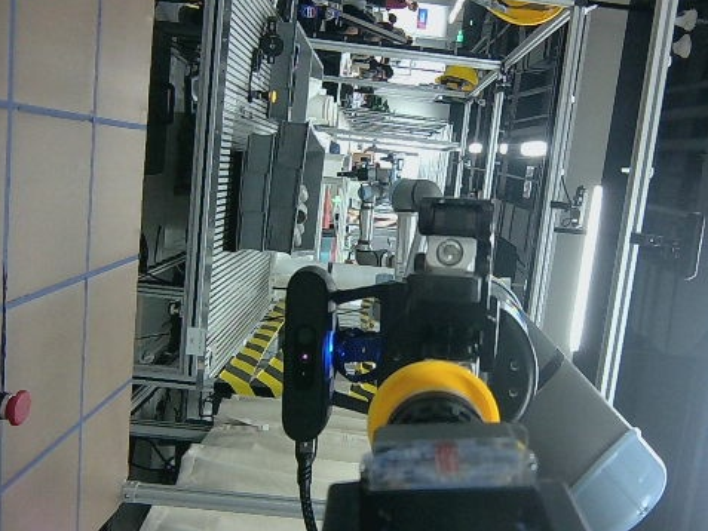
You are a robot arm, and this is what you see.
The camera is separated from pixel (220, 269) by 207cm.
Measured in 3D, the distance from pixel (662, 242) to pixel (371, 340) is 125cm.
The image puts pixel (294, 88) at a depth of 241cm.
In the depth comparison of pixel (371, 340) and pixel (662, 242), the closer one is pixel (371, 340).
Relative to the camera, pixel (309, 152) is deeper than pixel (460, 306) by 204cm.
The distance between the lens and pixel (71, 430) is 110cm.
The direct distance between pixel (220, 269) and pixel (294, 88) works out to 74cm.
